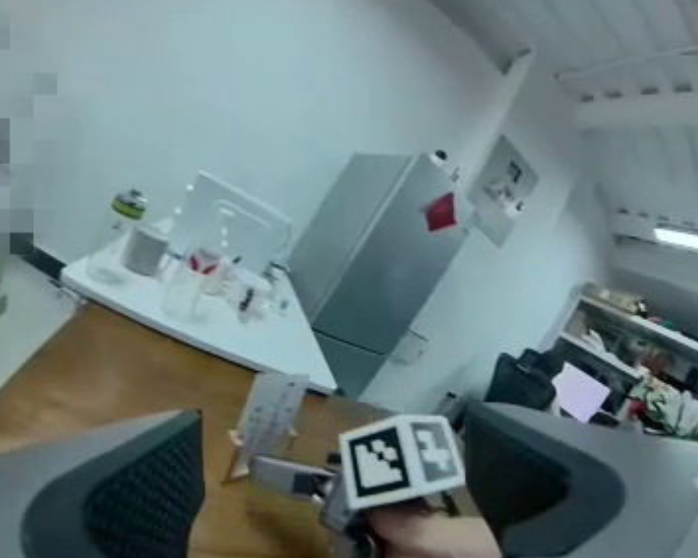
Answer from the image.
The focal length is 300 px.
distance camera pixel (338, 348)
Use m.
That's 1.304 metres.
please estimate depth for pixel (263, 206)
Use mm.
816 millimetres, roughly.
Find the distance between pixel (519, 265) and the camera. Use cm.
214.1 centimetres, roughly.
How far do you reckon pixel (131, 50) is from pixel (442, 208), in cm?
roughly 178.3 centimetres
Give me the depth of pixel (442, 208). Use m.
Estimated at 1.274 metres.
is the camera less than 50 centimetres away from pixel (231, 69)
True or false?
false
